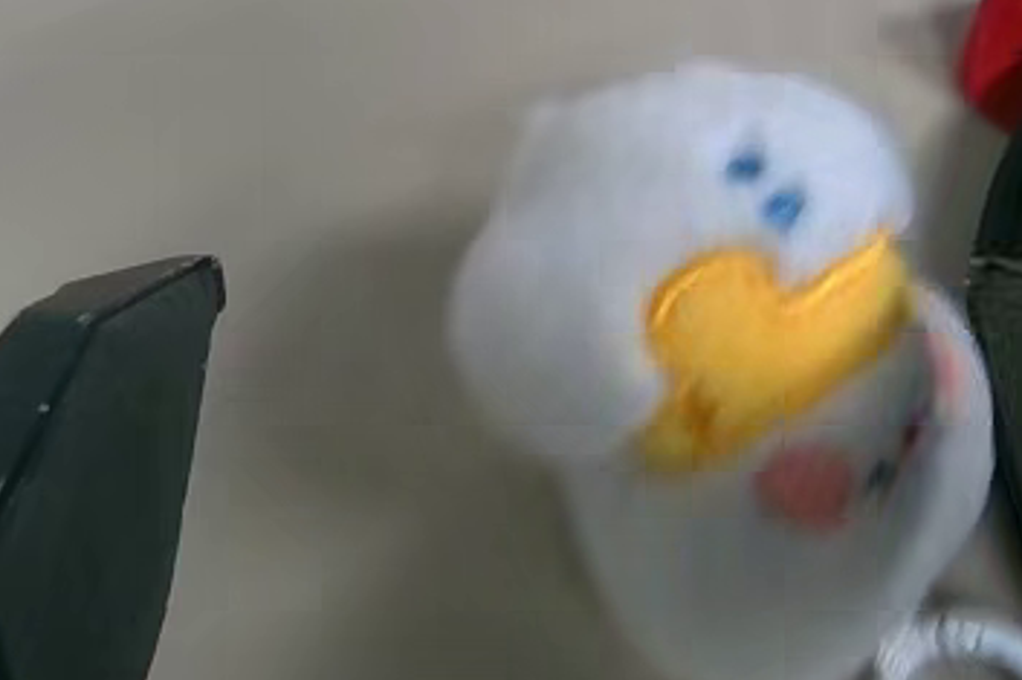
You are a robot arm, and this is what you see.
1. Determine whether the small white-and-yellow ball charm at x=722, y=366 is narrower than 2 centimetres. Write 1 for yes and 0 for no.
0
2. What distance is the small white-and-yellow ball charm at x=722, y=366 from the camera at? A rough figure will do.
11 centimetres
